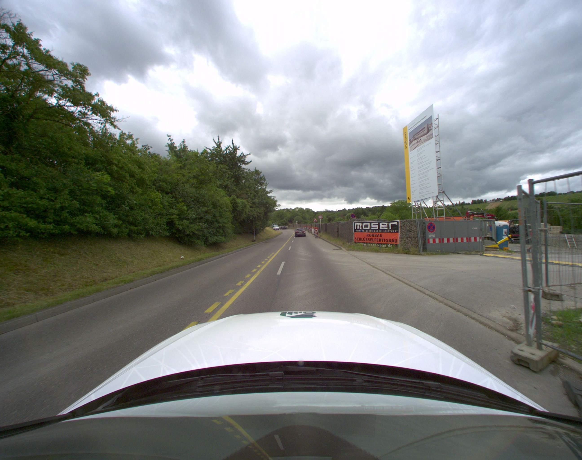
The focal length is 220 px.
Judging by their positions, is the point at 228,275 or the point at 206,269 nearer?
the point at 228,275

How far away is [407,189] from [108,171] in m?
17.2

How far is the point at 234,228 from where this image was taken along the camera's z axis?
21466mm

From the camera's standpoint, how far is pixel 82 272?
6494 millimetres

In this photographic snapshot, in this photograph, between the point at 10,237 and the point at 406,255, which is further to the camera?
the point at 406,255

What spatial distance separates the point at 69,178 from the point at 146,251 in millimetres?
3848

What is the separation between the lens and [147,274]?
22.6 feet

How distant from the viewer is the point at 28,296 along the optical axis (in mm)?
4864

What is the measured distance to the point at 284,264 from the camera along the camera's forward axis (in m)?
9.71

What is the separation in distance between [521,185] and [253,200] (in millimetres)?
26502

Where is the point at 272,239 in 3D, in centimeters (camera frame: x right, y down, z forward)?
(-334, 165, 3209)

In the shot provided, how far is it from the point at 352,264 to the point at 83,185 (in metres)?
10.0

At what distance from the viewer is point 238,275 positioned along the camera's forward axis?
24.7 feet

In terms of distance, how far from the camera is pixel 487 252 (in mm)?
12472

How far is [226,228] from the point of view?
56.1 ft

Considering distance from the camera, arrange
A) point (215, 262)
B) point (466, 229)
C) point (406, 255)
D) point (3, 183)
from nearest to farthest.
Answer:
point (3, 183) → point (215, 262) → point (406, 255) → point (466, 229)

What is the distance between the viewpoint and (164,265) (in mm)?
9109

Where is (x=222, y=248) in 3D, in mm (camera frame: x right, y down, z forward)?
(-5723, 1539, 17274)

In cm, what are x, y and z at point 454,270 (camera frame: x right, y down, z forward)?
(530, 138, 723)

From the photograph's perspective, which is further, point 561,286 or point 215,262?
point 215,262

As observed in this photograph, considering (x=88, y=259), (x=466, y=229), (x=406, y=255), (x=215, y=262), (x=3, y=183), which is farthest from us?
(x=466, y=229)

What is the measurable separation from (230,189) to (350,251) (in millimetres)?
18859

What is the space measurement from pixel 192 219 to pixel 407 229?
12959mm
